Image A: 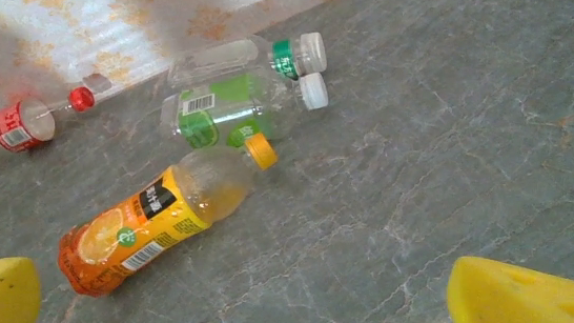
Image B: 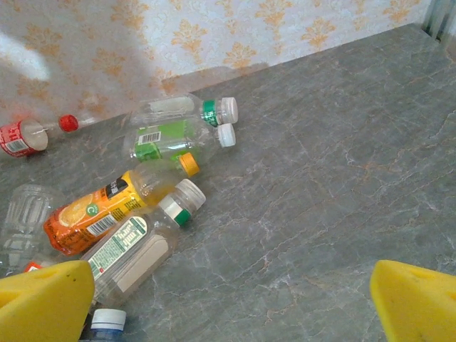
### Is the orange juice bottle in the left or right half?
left

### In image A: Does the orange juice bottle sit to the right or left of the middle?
left

